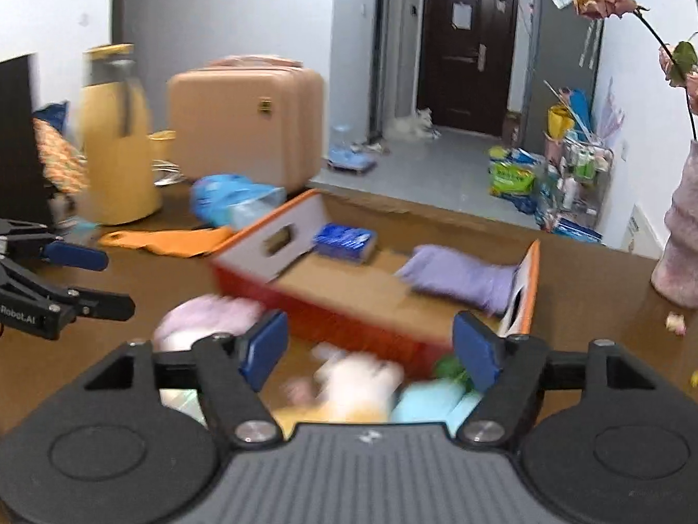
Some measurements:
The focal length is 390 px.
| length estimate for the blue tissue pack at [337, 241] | 84 mm. |
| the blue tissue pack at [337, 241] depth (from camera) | 530 mm. |
